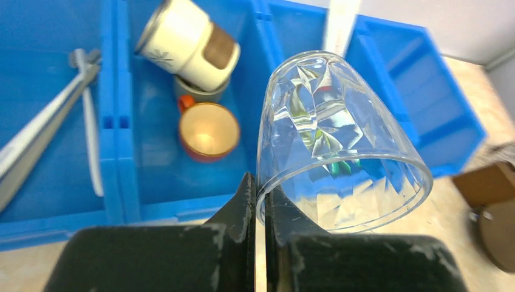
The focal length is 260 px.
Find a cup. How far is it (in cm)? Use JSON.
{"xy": [208, 123], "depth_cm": 27.9}
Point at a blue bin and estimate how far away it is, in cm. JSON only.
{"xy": [56, 206], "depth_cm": 25.0}
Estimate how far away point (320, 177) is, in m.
0.156
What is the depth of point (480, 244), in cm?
42.5
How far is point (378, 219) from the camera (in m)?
0.144
